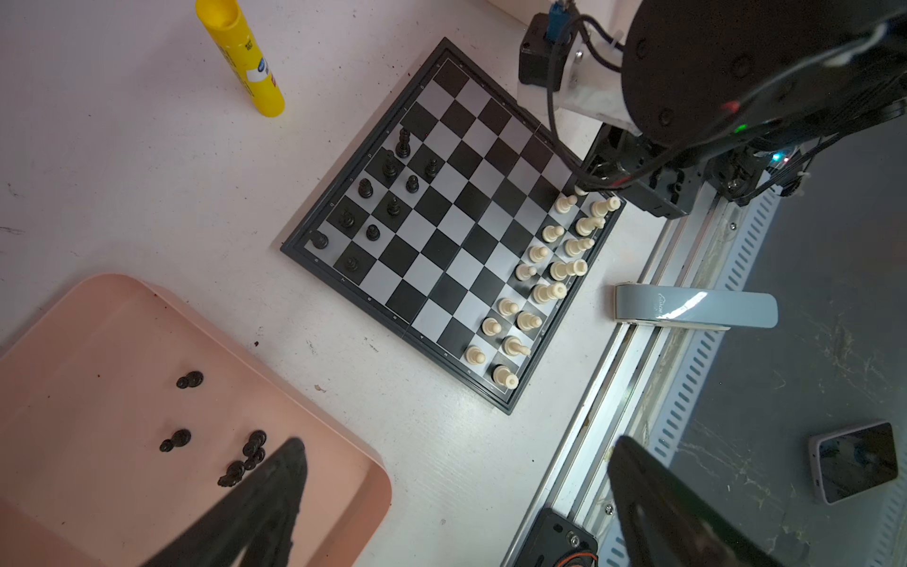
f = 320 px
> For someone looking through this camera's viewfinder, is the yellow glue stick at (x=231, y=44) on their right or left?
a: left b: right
a
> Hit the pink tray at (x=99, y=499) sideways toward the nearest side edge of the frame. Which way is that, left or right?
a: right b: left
b
